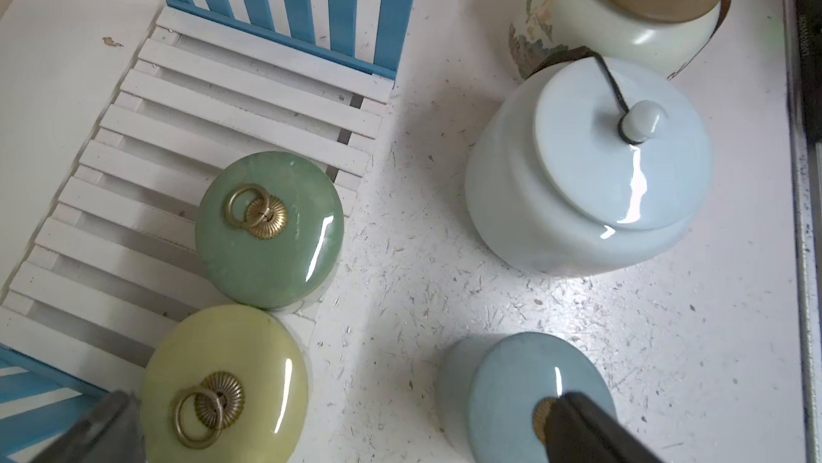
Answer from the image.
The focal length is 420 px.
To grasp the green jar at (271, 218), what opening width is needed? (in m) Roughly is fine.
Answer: 0.07 meters
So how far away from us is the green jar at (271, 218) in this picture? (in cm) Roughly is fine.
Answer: 22 centimeters
